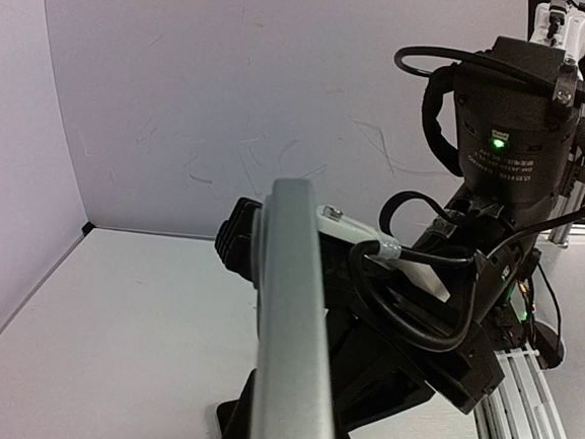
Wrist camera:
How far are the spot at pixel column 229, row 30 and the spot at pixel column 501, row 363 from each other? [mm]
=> About 628 mm apart.
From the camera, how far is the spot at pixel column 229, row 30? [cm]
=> Maybe 48.2 cm.
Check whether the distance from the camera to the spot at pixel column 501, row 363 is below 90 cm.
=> yes
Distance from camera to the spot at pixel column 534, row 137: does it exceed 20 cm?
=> no
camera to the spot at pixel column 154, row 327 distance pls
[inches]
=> Around 18.1 in.
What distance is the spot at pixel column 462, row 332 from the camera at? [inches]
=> I'd say 4.1 in.
